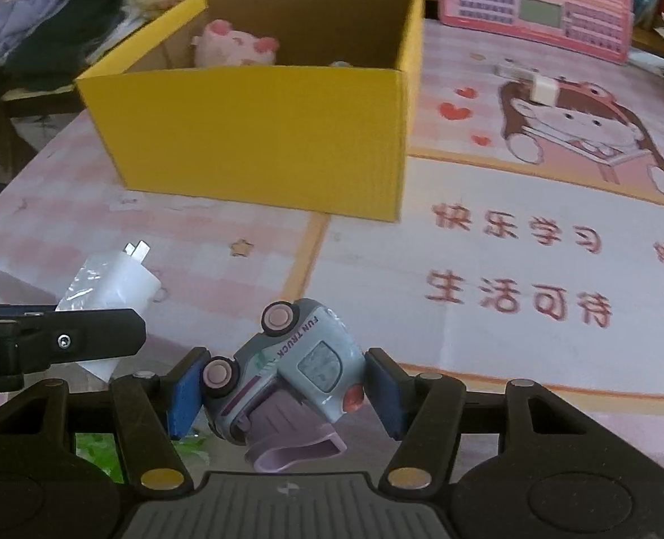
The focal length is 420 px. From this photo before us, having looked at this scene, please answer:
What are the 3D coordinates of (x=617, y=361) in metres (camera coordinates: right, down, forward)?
(0.189, 0.060, 0.225)

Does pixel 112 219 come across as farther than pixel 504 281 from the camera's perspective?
Yes

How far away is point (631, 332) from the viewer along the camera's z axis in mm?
236

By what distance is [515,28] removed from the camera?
52.0cm

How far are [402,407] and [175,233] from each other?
0.852 ft

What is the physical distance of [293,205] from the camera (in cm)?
31.4

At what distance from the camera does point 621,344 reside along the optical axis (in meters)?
0.231

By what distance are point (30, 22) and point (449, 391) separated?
32.53 inches

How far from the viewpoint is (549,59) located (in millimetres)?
483

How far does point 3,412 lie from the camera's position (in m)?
0.065

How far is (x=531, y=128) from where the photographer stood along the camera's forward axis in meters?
0.376

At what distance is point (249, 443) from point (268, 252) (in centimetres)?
18.6

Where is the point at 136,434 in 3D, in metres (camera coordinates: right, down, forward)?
(-0.035, 0.031, 0.068)

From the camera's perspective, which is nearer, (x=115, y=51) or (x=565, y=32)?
(x=115, y=51)

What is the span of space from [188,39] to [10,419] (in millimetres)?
425

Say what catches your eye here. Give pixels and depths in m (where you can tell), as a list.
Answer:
- toy truck [285, 372]: 0.124 m
- bench [495, 389]
- yellow box [254, 135]: 0.267 m

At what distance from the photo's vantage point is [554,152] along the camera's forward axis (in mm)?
351

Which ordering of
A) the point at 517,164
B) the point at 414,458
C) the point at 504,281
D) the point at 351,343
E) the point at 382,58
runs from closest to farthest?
the point at 414,458, the point at 351,343, the point at 504,281, the point at 517,164, the point at 382,58
